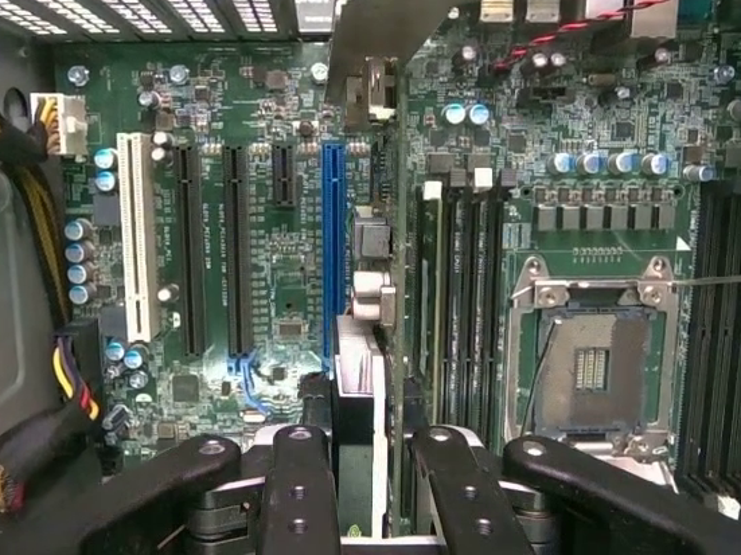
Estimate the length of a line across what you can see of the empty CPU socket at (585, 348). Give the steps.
Real span ≈ 7.6 cm
Opposite edges: (509, 344), (675, 353)
Span in pixels = √((675 − 509)² + (353 − 344)²) = 166 px
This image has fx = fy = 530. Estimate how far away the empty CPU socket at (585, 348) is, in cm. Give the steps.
Depth = focal length × real span / span in pixels = 530 × 7.6 / 166 = 24.3 cm
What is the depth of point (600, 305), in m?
0.23
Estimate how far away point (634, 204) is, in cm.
22.6
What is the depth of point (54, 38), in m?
0.21
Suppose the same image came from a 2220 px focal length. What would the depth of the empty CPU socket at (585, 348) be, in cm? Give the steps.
Depth = focal length × real span / span in pixels = 2220 × 7.6 / 166 = 101.6 cm
